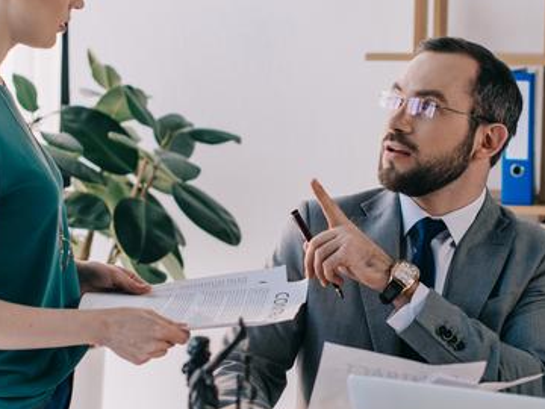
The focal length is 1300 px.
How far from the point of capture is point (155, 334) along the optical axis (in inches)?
69.0

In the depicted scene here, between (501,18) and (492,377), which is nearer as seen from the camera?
(492,377)

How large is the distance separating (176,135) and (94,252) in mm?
660

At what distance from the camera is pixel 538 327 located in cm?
212

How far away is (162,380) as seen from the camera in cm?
398

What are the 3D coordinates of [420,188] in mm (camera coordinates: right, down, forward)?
(254, -27, 2226)

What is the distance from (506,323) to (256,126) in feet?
5.95

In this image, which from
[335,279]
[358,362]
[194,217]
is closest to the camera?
[358,362]

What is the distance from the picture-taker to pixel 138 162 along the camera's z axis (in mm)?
3425

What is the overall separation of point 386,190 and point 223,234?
1163mm

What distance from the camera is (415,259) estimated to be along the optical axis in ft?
7.26

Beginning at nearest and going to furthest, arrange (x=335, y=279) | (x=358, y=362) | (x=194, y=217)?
(x=358, y=362)
(x=335, y=279)
(x=194, y=217)

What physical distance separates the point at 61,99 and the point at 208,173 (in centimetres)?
48

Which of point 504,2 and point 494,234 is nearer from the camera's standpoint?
point 494,234

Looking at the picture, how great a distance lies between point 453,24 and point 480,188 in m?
1.50

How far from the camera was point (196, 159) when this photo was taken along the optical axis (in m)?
3.90

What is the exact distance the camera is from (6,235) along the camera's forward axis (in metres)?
1.79

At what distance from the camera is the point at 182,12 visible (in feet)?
12.8

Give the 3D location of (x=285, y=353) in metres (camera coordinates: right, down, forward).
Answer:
(0.02, 0.25, 2.19)

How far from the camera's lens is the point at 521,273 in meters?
2.16

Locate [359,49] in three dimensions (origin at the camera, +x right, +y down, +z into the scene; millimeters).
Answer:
(254, -453, 3793)

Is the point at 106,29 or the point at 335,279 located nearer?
the point at 335,279

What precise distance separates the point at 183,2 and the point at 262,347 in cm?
193
